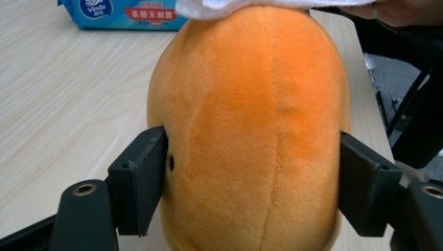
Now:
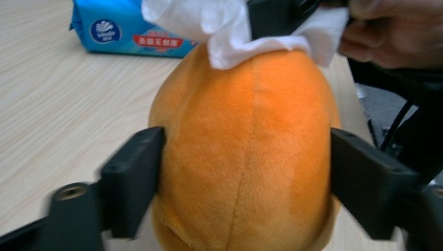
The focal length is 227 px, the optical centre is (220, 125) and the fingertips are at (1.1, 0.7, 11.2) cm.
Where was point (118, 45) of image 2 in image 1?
[110, 20]
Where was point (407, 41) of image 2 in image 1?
out of view
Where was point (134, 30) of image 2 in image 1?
[125, 3]
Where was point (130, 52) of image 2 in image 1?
[123, 27]
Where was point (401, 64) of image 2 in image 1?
[410, 21]
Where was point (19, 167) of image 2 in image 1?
[18, 148]
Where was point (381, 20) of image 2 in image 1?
out of view
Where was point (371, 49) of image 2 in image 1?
[377, 5]
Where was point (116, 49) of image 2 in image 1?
[109, 24]
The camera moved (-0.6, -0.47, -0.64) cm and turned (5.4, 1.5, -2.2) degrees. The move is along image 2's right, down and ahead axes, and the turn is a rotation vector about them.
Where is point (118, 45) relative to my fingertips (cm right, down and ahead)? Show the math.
Match in image 1: (110, 20)
Lens distortion: small
Corrected for the turn = (110, 20) rotated by (-5.4, -1.5, 2.2) degrees = (111, 40)
Disparity in x = 111 − 118 = -7 px, too small to triangulate
Depth ≈ 28.2 cm
Right of the camera = (x − centre x) × depth / focal length = (118 − 220) × 28.2 / 227 = -12.7 cm
Down from the camera = (y − centre y) × depth / focal length = (45 − 125) × 28.2 / 227 = -9.9 cm
From the fingertips = (right, down, depth) − fingertips = (-12.7, -9.9, 28.2) − (1.1, 0.7, 11.2) = (-13.8, -10.6, 17.0) cm
Between the fingers? no
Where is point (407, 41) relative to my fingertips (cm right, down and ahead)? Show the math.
Match in image 1: out of view, so can't triangulate
Depth ≈ 16.0 cm
Right of the camera ≈ 13.4 cm
Down from the camera ≈ -6.0 cm
From the fingertips = (right, down, depth) − fingertips = (13.4, -6.0, 16.0) − (1.1, 0.7, 11.2) = (12.3, -6.7, 4.8) cm
Between the fingers? no
